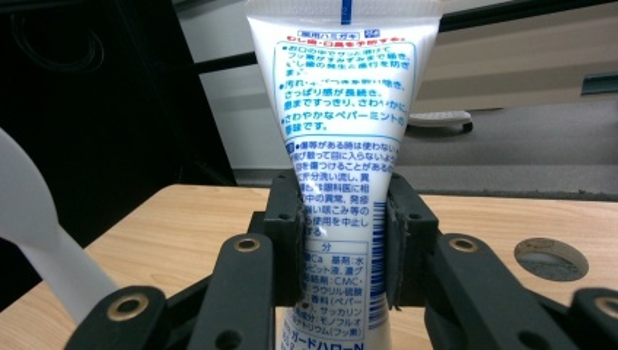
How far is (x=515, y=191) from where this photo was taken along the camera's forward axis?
1.149 meters

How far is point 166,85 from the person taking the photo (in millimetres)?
1226

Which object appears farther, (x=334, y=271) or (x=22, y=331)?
(x=22, y=331)

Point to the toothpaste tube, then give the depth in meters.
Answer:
(343, 131), 0.085 meters

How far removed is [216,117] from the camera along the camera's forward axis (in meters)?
1.596

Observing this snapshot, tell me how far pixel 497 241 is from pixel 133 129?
1.352m

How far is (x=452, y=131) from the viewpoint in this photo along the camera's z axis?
163.7 centimetres

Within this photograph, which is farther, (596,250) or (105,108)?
(105,108)

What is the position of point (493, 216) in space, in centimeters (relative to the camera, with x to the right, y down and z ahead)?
(18.8, 4.1, 31.8)

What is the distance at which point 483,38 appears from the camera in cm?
101.0

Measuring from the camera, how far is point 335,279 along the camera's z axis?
0.081 meters

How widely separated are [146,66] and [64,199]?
0.546 metres

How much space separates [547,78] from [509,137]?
0.513m

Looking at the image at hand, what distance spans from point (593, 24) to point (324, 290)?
4.024ft

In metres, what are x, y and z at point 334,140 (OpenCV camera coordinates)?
(0.007, -0.009, 0.084)

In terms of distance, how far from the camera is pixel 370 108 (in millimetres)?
85

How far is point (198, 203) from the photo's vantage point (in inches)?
19.02

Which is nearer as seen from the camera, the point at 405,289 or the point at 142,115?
the point at 405,289
